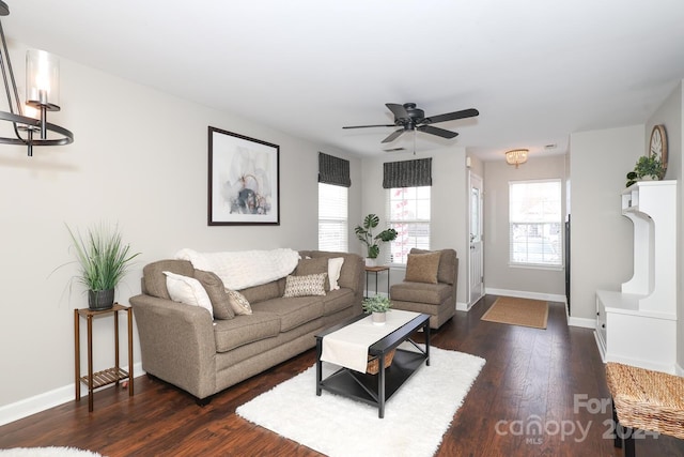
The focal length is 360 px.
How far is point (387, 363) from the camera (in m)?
2.88
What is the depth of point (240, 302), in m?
3.21
